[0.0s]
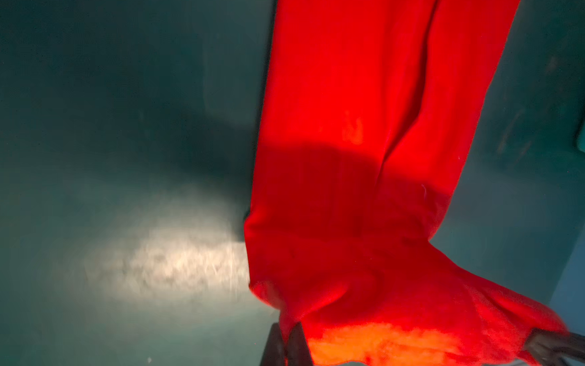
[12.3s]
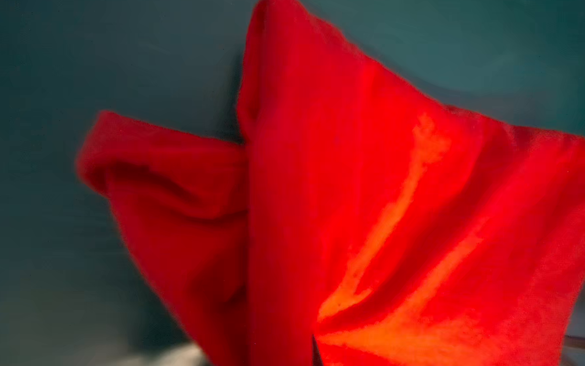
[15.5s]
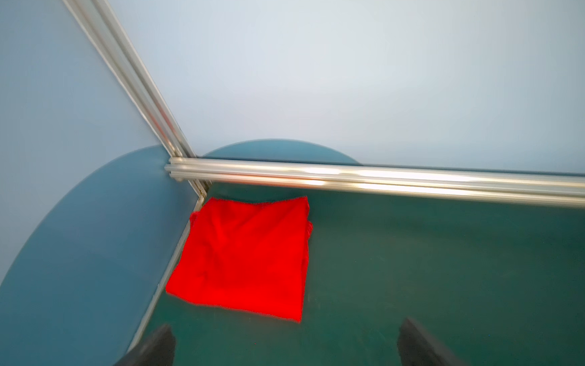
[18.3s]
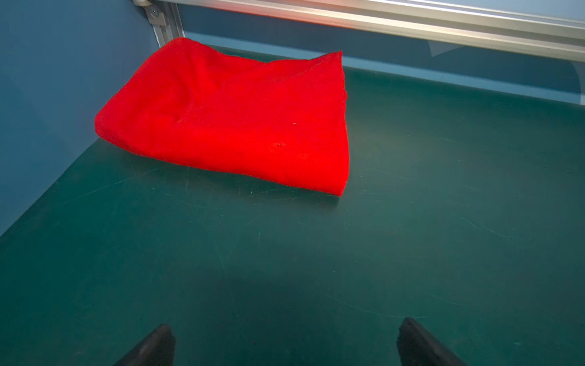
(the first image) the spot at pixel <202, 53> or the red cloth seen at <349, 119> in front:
the spot at pixel <202, 53>
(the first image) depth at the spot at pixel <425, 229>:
0.230 m
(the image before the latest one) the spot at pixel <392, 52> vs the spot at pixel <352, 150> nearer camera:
the spot at pixel <392, 52>
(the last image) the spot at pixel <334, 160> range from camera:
0.196 m
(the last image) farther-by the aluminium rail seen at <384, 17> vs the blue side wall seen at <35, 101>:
0.072 m
